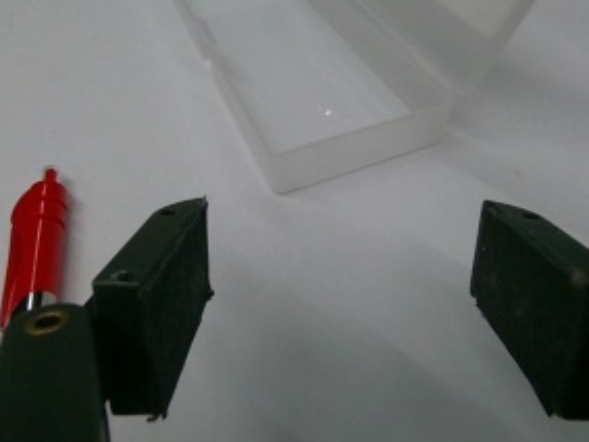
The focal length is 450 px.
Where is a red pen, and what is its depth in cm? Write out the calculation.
Pixel: (36, 236)
Endpoints: (9, 247), (63, 253)
Apparent size = √((63 - 9)² + (253 - 247)²) = 54 px
True size ≈ 1.6 cm
Distance = focal length × true size / apparent size = 450 × 1.6 / 54 = 13.3 cm
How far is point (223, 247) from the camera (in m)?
0.141
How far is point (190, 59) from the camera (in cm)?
21.3
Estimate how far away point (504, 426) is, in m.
0.105
